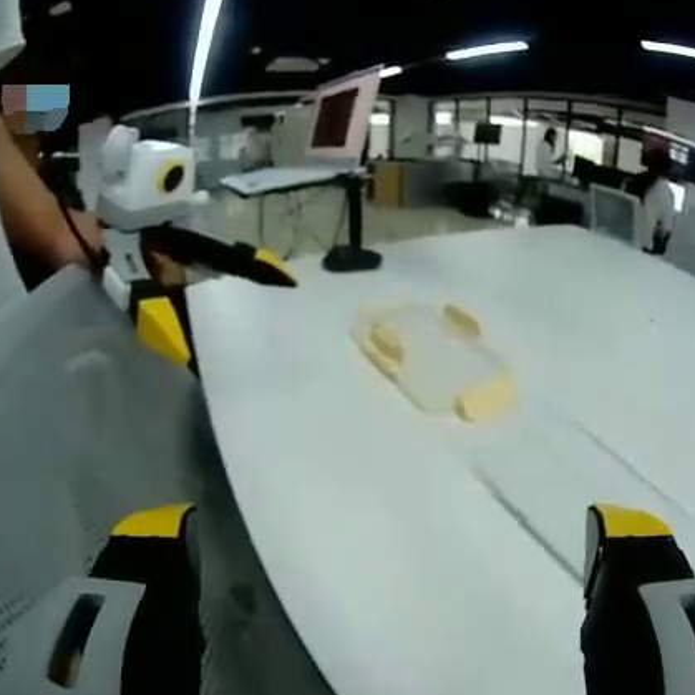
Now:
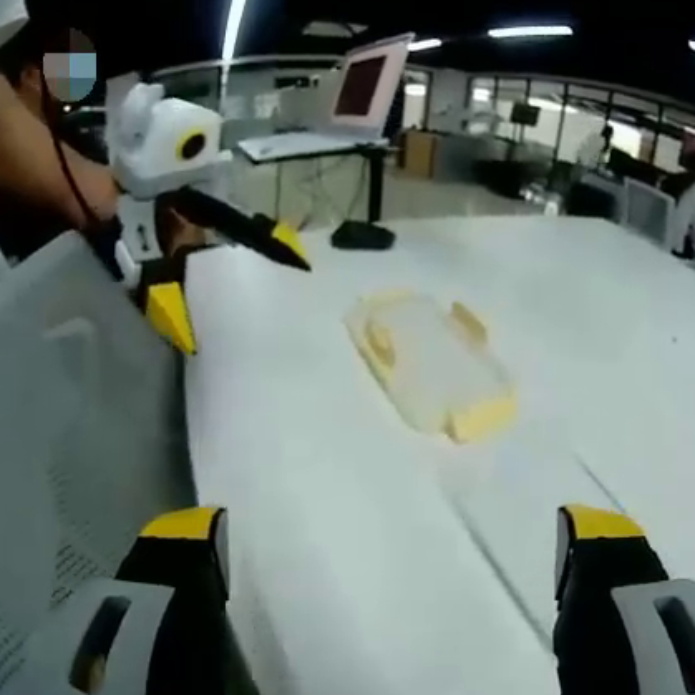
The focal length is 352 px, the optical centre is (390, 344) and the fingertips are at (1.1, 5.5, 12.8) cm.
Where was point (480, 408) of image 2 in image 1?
[484, 392]
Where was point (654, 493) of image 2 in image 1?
[658, 451]
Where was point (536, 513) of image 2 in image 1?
[551, 474]
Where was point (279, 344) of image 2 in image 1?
[288, 356]
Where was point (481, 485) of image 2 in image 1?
[495, 454]
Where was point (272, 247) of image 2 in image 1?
[257, 270]
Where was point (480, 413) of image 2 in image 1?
[484, 396]
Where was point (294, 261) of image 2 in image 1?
[280, 279]
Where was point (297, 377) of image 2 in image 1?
[311, 381]
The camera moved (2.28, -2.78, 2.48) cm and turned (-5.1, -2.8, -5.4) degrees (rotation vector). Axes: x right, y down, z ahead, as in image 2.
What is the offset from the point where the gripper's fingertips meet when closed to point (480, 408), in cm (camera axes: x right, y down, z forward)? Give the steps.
Same point in image 1: (484, 392)
Lens distortion: small
With the camera's turn undone = (484, 392) rotated by (5.1, 2.8, 5.4) degrees = (498, 370)
Shift in y = 370 - 408 = -38 px
Pixels from centre = 370 - 344 = 26 px
Depth = (focal length * move down - pixels from centre * move ahead) / shift = (352 * (-2.78) - 26 * 2.48) / (-38) = (-978.56 - 64.48) / (-38) = -1043.04 / (-38) = 27.4 cm
Right of the camera: about 7.3 cm
Down from the camera: about 5.2 cm
From the fingertips = (right, down, depth) - fingertips = (7.3, 5.2, 27.4) - (1.1, 5.5, 12.8) = (6.2, -0.3, 14.6) cm
Would the fingertips close on that exact spot? no
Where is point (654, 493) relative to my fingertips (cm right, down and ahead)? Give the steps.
Same point in image 1: (658, 451)
Lens distortion: too large to triangulate
Depth: about 20.7 cm
Right of the camera: about 21.5 cm
Down from the camera: about 12.1 cm
From the fingertips = (right, down, depth) - fingertips = (21.5, 12.1, 20.7) - (1.1, 5.5, 12.8) = (20.4, 6.6, 7.9) cm
Would the fingertips close on that exact spot? no
